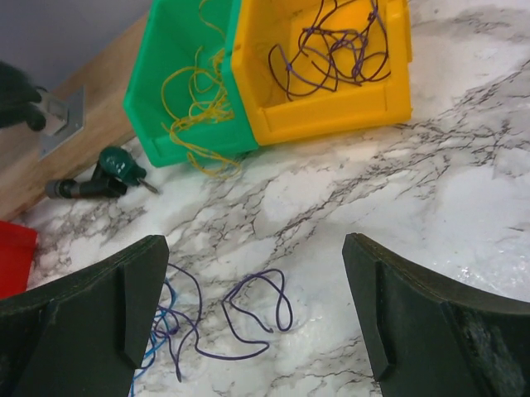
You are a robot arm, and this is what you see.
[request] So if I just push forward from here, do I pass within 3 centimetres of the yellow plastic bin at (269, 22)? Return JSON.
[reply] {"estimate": true}
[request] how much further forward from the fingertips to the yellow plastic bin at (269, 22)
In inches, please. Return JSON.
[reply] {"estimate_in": 9.1}
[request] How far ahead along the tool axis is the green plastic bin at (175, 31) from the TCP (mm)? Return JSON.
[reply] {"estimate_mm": 292}
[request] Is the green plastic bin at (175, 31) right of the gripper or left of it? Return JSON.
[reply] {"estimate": "left"}
